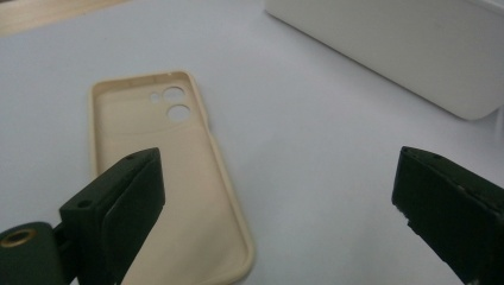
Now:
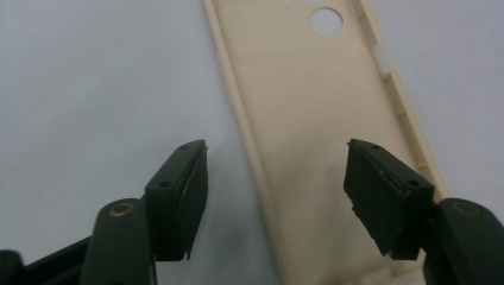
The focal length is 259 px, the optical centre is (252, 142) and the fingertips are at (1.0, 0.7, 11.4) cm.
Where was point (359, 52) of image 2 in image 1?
[198, 131]
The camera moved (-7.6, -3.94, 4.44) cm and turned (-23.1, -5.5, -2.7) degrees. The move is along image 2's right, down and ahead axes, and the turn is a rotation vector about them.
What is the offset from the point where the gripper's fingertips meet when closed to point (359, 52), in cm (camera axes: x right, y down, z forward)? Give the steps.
Match in image 1: (198, 131)
Lens distortion: small
Corrected for the turn = (198, 131) rotated by (23.1, 5.5, 2.7) degrees = (223, 17)
Parallax in x = 223 - 359 = -136 px
Pixels from centre = 223 - 252 = -29 px
Depth = (focal length * move right - pixels from centre * move ahead) / parallax = (259 * (-7.6) - (-29) * 4.44) / (-136) = (-1968.4 - (-128.76)) / (-136) = -1839.64 / (-136) = 13.5 cm
Right of the camera = (x - centre x) * depth / focal length = (359 - 252) * 13.5 / 259 = 5.6 cm
Down from the camera = (y - centre y) * depth / focal length = (52 - 142) * 13.5 / 259 = -4.7 cm
Offset = (right, down, depth) - fingertips = (5.6, -4.7, 13.5) - (1.0, 0.7, 11.4) = (4.6, -5.4, 2.1) cm
Is that point where the fingertips would close? no
